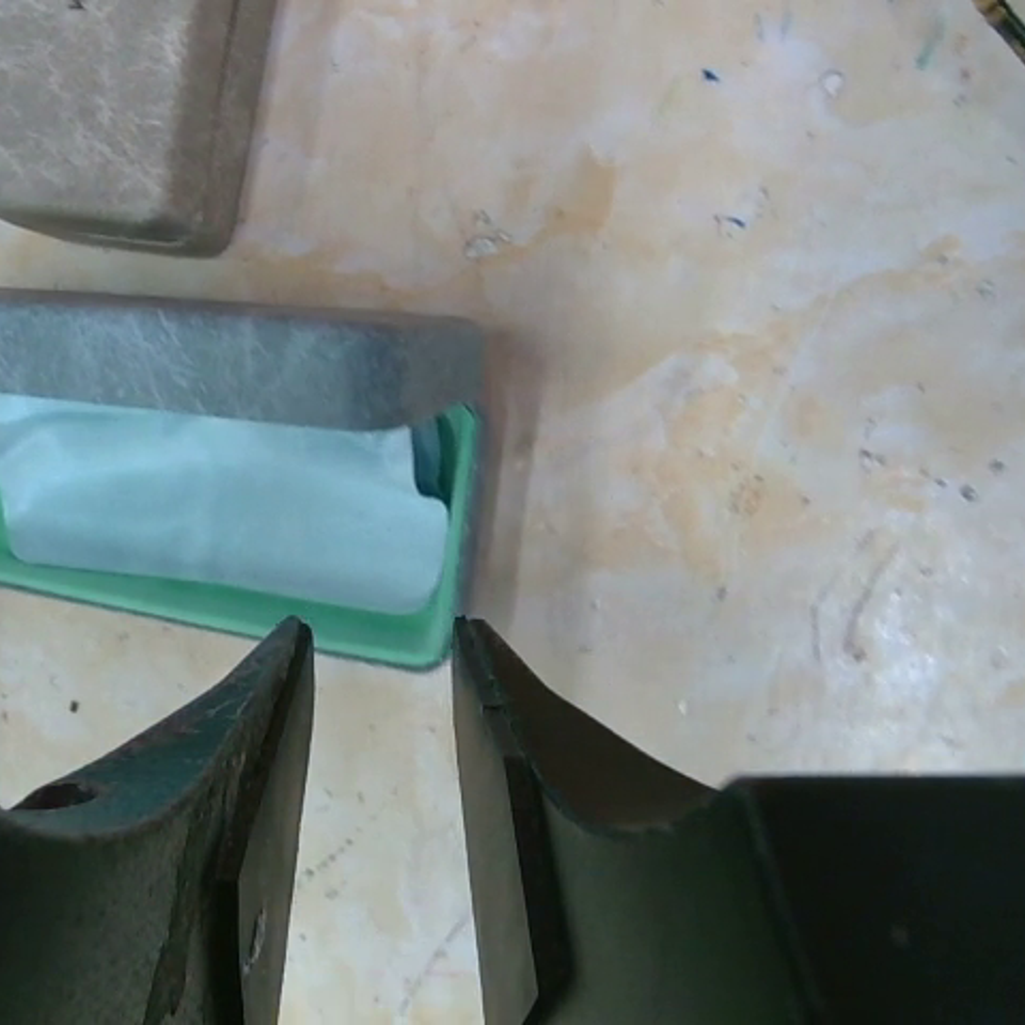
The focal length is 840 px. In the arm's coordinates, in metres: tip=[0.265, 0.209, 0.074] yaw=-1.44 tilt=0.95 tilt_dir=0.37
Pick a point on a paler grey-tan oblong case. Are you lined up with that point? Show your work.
Paler grey-tan oblong case: pixel (112, 107)
Going straight down, the gripper lands at: (469, 609)
Gap right in the image: about -0.077 m
Gap up in the image: about 0.119 m
Image right, in the arm's axes = (cos(yaw), sin(yaw)) = (cos(-1.44), sin(-1.44)) = (0.130, -0.991)
Image up, in the arm's axes = (-sin(yaw), cos(yaw)) = (0.991, 0.130)
Move = gap right * image right + gap up * image up = -0.077 * (0.130, -0.991) + 0.119 * (0.991, 0.130) = (0.108, 0.092) m
Goal = tip + move = (0.265, 0.209) + (0.108, 0.092) = (0.373, 0.301) m
Length of the move = sqrt(0.108^2 + 0.092^2) = 0.142 m
Lined up (within 0.02 m)? 0.142 >= 0.02, so no
